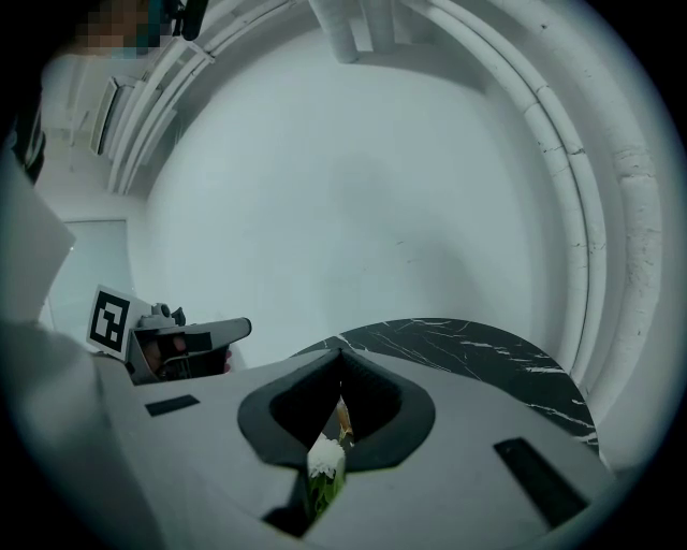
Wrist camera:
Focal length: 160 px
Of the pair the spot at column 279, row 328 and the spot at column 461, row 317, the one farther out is the spot at column 279, row 328.
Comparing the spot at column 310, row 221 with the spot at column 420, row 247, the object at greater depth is the spot at column 310, row 221.
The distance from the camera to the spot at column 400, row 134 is 50 centimeters.
